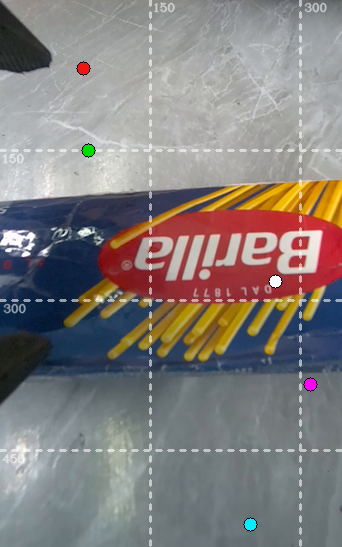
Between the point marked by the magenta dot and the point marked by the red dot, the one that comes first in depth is the point marked by the magenta dot.
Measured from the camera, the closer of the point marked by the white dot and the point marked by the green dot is the point marked by the white dot.
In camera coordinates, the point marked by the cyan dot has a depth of 5 in.
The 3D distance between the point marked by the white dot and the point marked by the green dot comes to 5 in.
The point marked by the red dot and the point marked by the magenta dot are 8 in apart.
